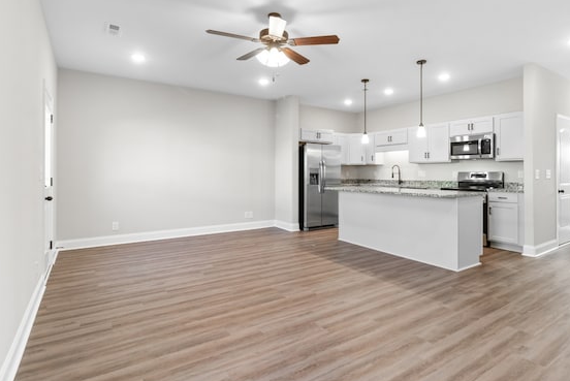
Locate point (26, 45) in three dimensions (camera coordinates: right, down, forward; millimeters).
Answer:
(-2046, -1148, 2486)

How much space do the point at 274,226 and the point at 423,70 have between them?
428 centimetres

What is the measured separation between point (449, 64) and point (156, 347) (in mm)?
5075

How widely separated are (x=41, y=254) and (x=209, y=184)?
3197mm

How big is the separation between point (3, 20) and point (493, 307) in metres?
4.24

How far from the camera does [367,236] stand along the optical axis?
5.07m

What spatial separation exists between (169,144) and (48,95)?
7.34ft

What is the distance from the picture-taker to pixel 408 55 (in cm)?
421

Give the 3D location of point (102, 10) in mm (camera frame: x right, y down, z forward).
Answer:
(-1861, -1842, 3179)

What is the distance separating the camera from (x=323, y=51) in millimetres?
4094

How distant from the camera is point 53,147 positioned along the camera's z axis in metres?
4.36

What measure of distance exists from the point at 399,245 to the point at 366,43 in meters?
2.82

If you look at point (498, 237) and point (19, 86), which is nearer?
point (19, 86)

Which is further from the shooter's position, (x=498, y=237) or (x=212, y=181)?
(x=212, y=181)

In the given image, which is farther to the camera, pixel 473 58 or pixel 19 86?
pixel 473 58

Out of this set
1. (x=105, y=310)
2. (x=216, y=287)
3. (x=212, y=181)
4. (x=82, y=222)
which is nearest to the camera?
(x=105, y=310)

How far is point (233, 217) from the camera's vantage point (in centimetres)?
654

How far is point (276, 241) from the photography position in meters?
5.60

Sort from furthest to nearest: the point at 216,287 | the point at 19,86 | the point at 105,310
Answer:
the point at 216,287, the point at 105,310, the point at 19,86

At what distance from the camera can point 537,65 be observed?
14.5 ft

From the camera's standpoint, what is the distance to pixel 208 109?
20.2 ft

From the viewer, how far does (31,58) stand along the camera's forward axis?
2.69m

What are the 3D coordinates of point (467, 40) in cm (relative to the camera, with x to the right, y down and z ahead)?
(227, -186, 372)
